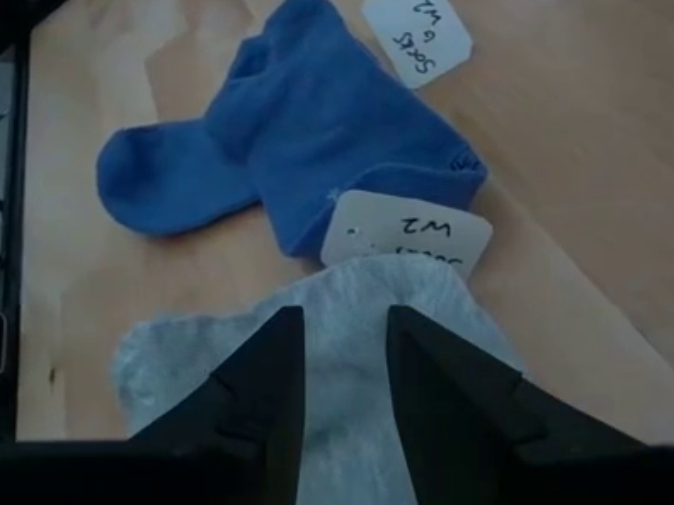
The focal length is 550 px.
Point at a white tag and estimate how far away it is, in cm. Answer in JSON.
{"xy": [380, 223], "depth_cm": 18.3}
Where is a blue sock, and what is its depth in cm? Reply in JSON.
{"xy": [312, 121], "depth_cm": 23.4}
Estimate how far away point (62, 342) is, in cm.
28.4
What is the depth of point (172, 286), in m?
0.265
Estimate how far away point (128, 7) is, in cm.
48.5
